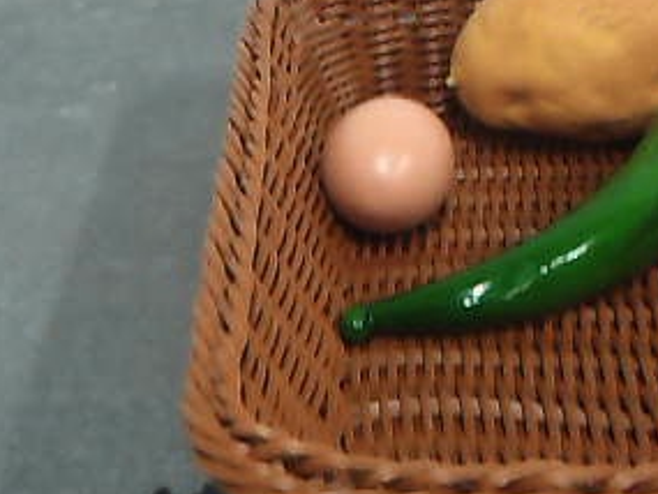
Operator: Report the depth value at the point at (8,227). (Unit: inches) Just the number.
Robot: 15.5
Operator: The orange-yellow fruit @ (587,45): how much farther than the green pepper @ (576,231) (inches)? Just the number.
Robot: 2.1
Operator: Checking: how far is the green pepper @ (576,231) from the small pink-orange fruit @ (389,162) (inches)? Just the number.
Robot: 2.4
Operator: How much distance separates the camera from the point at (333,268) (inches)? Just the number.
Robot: 13.3
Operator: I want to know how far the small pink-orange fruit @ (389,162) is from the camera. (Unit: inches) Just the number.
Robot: 13.3
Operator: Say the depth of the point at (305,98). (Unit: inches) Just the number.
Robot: 15.4
